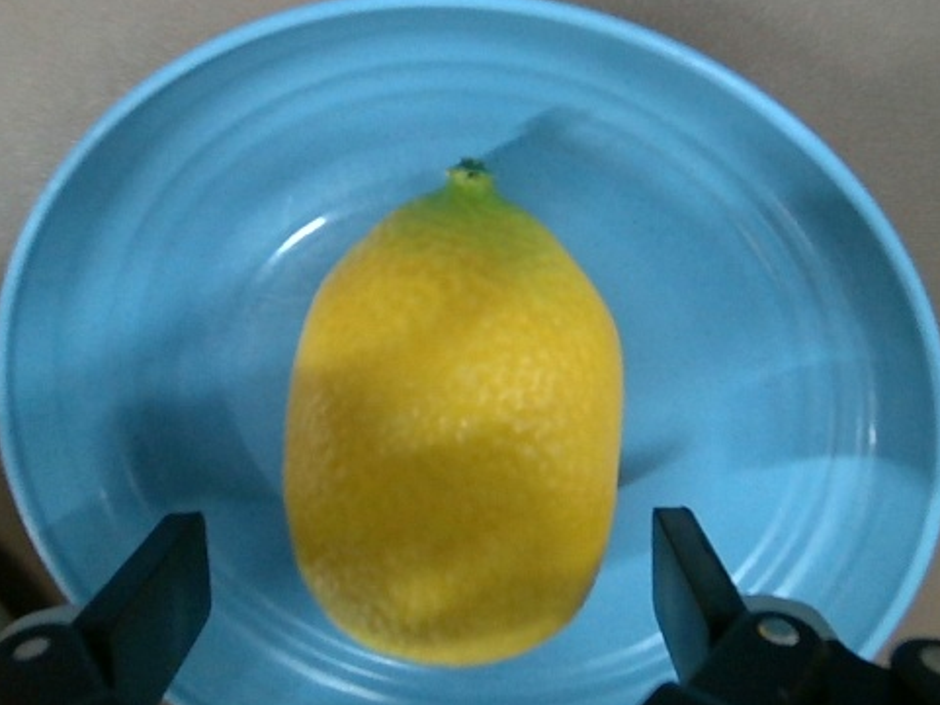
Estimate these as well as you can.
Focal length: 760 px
- Is the blue plate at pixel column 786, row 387 positioned to the left or right of the gripper in this frame? Tell me briefly.
- right
- What vertical offset, in the gripper frame, lies between the blue plate and the gripper's approach axis, in inches? A rough figure will do. Tell me briefly.
- Go 1in up.
- Given the wrist camera frame, should the end effector be moved up or down to point directly at the lemon? Tell me briefly.
- Shift up, then it points at the lemon.
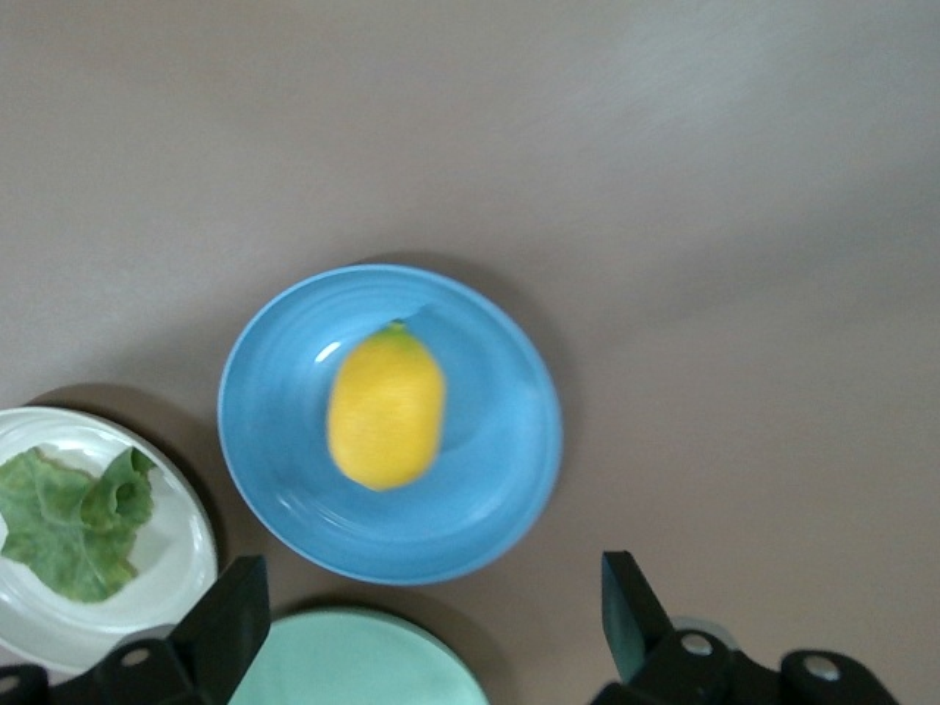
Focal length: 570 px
- Is the lemon positioned to the left or right of the gripper in this frame? Tell me briefly.
- left
- What vertical offset, in the gripper frame, lies between the lemon and the gripper's approach axis, in inches? A rough figure will do. Tell me briefly.
- Go 1in up.
